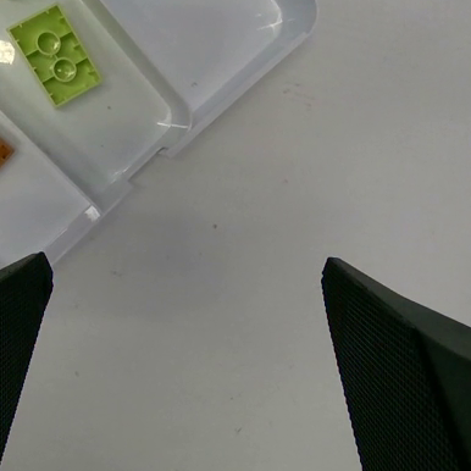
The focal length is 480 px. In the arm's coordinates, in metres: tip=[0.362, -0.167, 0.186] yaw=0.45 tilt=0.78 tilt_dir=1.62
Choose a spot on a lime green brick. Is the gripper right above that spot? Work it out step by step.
Lime green brick: at (46, 39)
Going straight down, the gripper lands at: (99, 189)
Gap right in the image ≈ -0.030 m
Gap up in the image ≈ 0.088 m
Image right, in the arm's axes = (cos(yaw), sin(yaw)) = (cos(0.45), sin(0.45)) = (0.900, 0.435)
Image up, in the arm's axes = (-sin(yaw), cos(yaw)) = (-0.435, 0.900)
Move = gap right × image right + gap up × image up = -0.030 × (0.900, 0.435) + 0.088 × (-0.435, 0.900) = (-0.065, 0.066) m
New position = tip + move = (0.362, -0.167) + (-0.065, 0.066) = (0.297, -0.101) m
Distance to move = √((-0.065)² + 0.066²) = 0.093 m
Lined up (within 0.02 m)? 0.093 ≥ 0.02, so no
